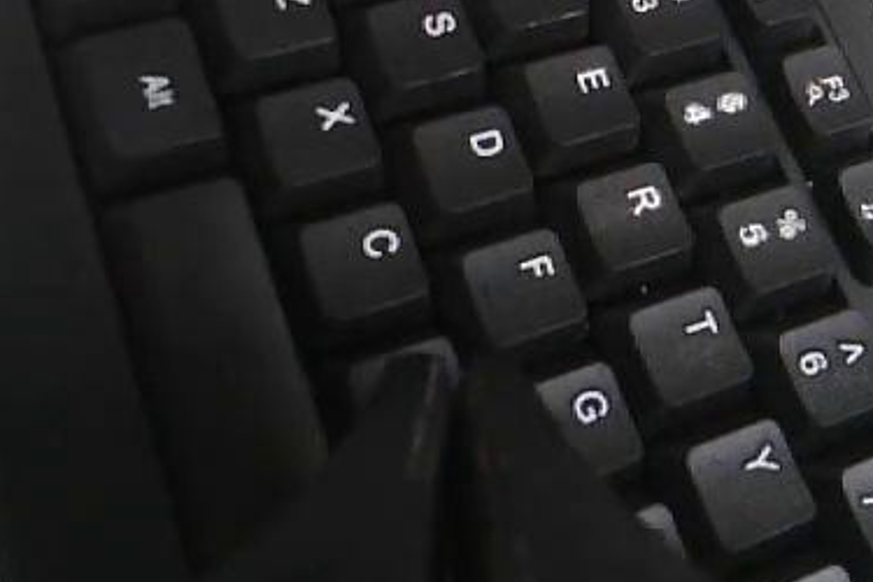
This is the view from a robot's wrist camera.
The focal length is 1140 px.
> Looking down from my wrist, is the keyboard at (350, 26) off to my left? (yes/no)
Yes
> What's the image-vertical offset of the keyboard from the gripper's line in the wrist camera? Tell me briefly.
Target offset 3.7 cm up.
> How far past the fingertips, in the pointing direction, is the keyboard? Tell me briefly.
About 5.9 cm, forward only.
